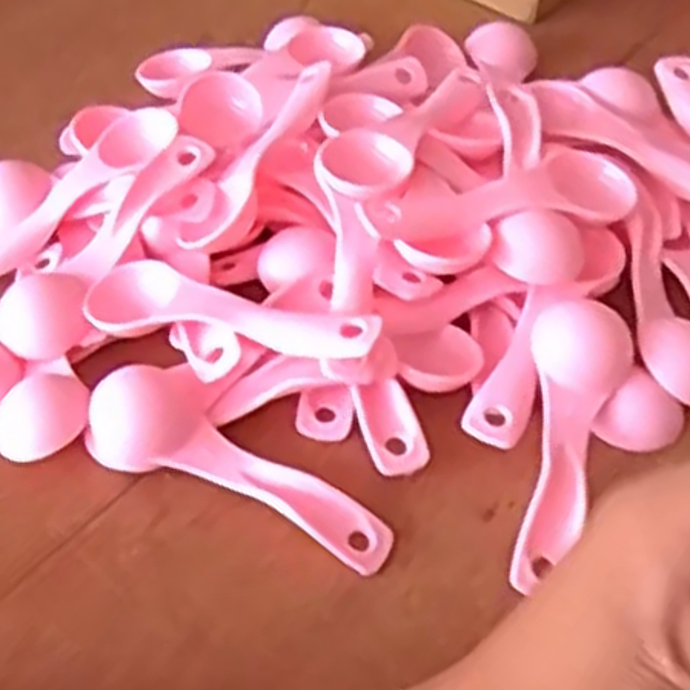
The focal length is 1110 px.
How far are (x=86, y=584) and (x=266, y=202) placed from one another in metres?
0.168

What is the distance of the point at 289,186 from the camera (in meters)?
0.452

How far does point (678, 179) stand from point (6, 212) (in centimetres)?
27.7

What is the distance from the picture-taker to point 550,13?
1.990 ft

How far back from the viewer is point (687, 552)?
206 millimetres

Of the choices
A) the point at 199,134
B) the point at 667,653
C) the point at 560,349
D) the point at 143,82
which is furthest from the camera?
the point at 143,82

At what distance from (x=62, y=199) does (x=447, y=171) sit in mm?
158

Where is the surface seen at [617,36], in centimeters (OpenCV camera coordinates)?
(14.2, -16.3, 60.0)

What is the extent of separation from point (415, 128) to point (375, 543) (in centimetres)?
17.2

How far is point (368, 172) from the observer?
422 millimetres

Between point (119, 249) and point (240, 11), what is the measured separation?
0.769 feet

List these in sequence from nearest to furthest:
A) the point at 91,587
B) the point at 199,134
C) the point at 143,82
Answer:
the point at 91,587 → the point at 199,134 → the point at 143,82

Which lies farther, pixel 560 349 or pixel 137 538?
pixel 560 349

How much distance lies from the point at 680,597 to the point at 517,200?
9.54 inches

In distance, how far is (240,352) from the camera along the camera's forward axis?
1.287 feet

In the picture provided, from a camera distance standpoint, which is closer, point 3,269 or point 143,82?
point 3,269

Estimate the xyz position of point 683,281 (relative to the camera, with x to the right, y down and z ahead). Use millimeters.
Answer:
(131, -25, 448)

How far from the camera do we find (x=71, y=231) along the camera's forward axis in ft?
1.492

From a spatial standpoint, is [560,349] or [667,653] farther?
[560,349]

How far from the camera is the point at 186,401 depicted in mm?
384

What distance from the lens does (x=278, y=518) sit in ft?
1.224

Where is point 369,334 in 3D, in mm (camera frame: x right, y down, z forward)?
(8, -4, 375)

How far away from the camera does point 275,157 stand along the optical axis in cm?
44.6
